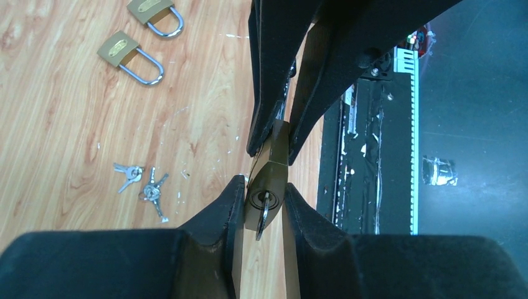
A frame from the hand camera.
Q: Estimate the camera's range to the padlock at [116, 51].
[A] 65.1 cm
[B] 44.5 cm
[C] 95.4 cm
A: [B] 44.5 cm
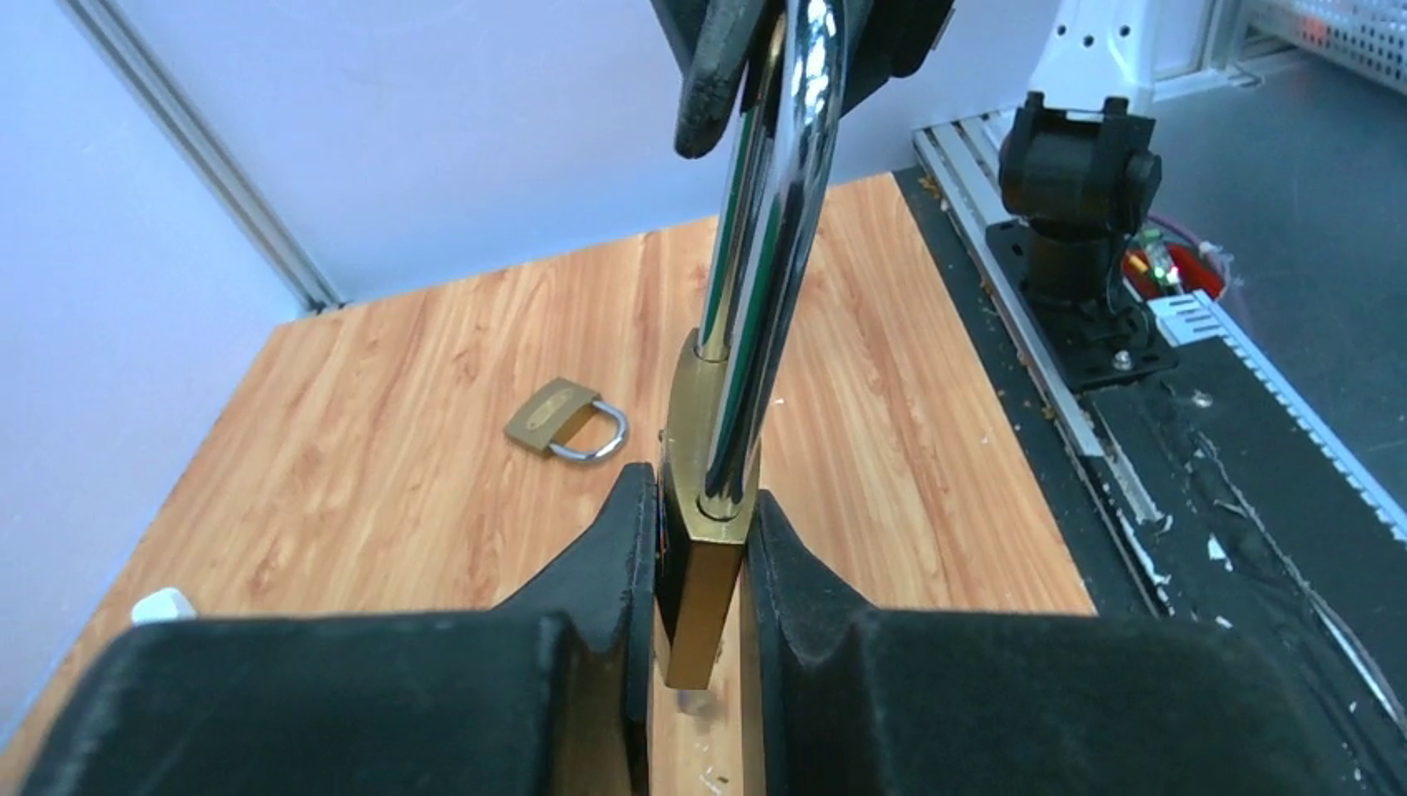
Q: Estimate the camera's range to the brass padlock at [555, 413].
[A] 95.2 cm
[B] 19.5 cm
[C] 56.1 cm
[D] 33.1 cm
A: [C] 56.1 cm
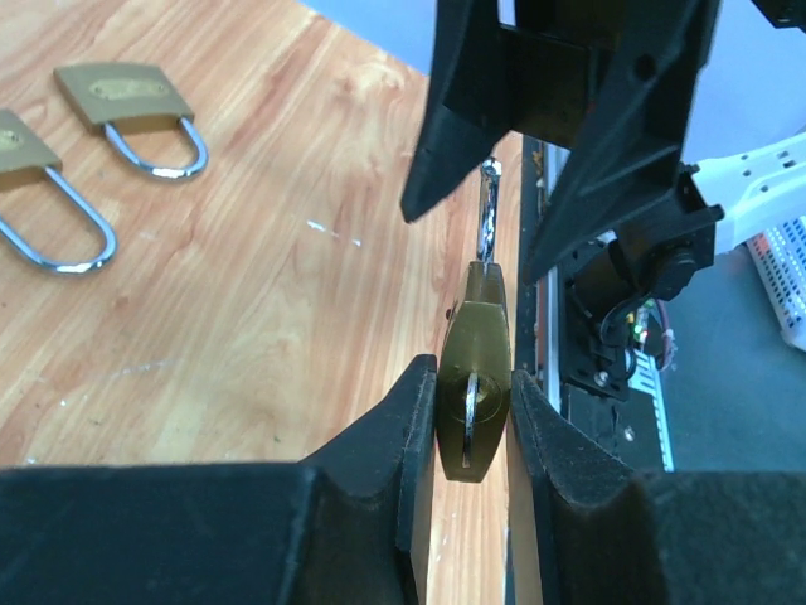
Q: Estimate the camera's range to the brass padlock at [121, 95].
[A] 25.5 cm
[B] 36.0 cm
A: [B] 36.0 cm
